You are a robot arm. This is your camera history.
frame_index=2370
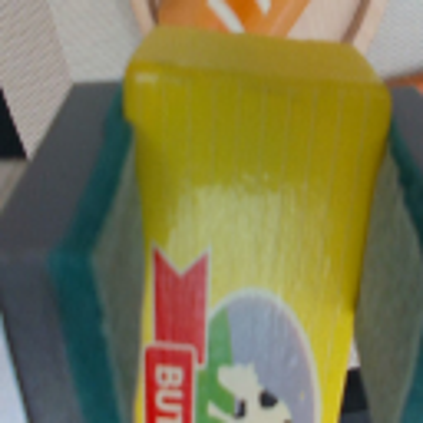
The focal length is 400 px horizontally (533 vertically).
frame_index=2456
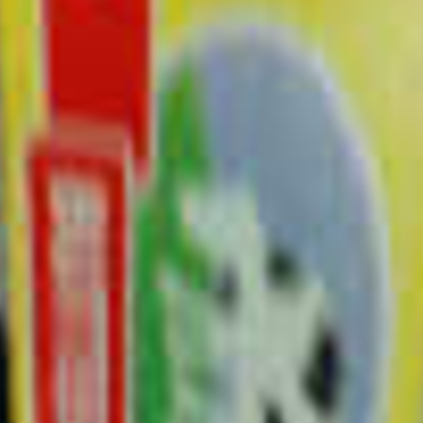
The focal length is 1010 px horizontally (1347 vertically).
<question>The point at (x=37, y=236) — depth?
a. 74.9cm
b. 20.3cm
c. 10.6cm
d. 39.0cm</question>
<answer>c</answer>
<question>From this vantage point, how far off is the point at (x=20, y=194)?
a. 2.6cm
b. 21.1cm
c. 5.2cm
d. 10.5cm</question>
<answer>d</answer>
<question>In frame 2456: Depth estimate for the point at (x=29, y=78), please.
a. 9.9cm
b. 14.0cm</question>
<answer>a</answer>
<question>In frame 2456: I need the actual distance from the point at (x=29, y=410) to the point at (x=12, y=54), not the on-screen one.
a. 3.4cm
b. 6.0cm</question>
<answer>a</answer>
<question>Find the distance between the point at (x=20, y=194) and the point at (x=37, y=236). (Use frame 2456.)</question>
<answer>0.4cm</answer>
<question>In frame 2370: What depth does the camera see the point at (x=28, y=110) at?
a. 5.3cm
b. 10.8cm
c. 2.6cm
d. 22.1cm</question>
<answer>d</answer>
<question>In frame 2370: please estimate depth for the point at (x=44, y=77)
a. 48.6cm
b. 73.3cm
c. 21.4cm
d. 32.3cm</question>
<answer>c</answer>
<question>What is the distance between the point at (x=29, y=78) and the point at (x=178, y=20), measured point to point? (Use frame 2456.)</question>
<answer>1.6cm</answer>
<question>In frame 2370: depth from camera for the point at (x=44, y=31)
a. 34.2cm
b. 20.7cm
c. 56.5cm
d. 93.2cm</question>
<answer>b</answer>
